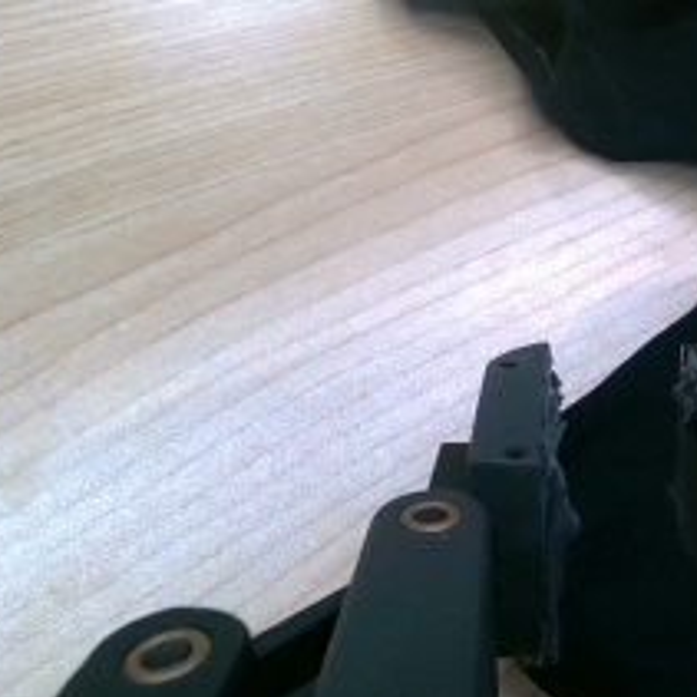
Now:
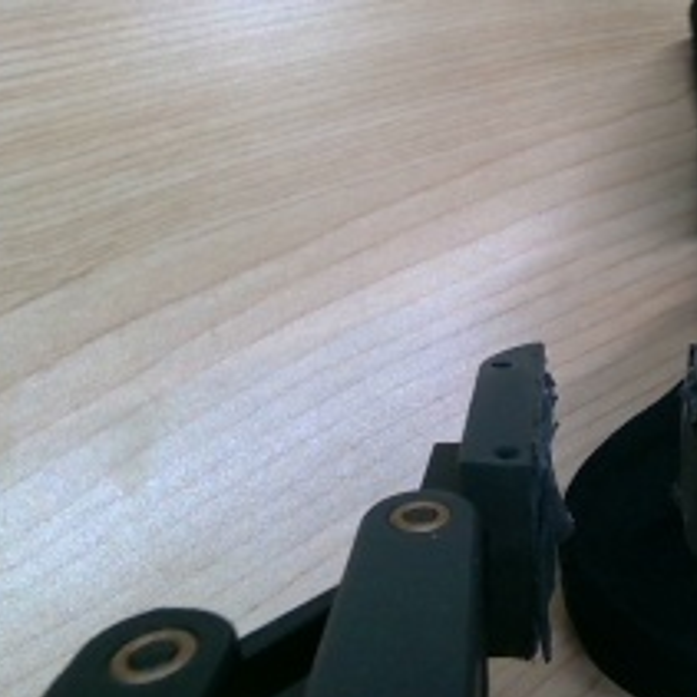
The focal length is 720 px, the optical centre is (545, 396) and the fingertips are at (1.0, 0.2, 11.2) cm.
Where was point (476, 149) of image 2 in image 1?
[404, 127]
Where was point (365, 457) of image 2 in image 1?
[281, 460]
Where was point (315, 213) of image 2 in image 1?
[227, 199]
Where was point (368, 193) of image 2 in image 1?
[286, 176]
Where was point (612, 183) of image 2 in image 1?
[550, 161]
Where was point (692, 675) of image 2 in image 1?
[637, 686]
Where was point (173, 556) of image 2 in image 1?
[66, 576]
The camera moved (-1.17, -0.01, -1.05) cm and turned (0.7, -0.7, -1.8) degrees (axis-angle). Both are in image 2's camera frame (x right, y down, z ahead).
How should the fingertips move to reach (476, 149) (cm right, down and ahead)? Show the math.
Same point in image 1: (404, 127)
Lens distortion: small
Without the rotation = (404, 127) rotated by (-0.7, 0.7, 1.8) degrees = (422, 133)
Parallax in x = 422 - 476 = -54 px
Pixels from centre = 422 - 545 = -123 px
Depth = (focal length * move right - pixels from centre * move ahead) / parallax = (720 * (-1.17) - (-123) * (-1.05)) / (-54) = (-842.4 - 129.15) / (-54) = -971.55 / (-54) = 18.0 cm
Right of the camera = (x - centre x) * depth / focal length = (476 - 545) * 18.0 / 720 = -1.7 cm
Down from the camera = (y - centre y) * depth / focal length = (149 - 396) * 18.0 / 720 = -6.2 cm
Offset = (right, down, depth) - fingertips = (-1.7, -6.2, 18.0) - (1.0, 0.2, 11.2) = (-2.7, -6.4, 6.8) cm
Would closing now pinch that exact spot? no
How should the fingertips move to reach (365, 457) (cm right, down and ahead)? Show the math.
Same point in image 1: (281, 460)
Lens distortion: small
Without the rotation = (281, 460) rotated by (-0.7, 0.7, 1.8) degrees = (289, 460)
Parallax in x = 289 - 365 = -76 px
Pixels from centre = 289 - 545 = -256 px
Depth = (focal length * move right - pixels from centre * move ahead) / parallax = (720 * (-1.17) - (-256) * (-1.05)) / (-76) = (-842.4 - 268.8) / (-76) = -1111.2 / (-76) = 14.6 cm
Right of the camera = (x - centre x) * depth / focal length = (365 - 545) * 14.6 / 720 = -3.6 cm
Down from the camera = (y - centre y) * depth / focal length = (457 - 396) * 14.6 / 720 = 1.2 cm
Offset = (right, down, depth) - fingertips = (-3.6, 1.2, 14.6) - (1.0, 0.2, 11.2) = (-4.6, 1.0, 3.4) cm
Would closing now pinch that exact spot? no
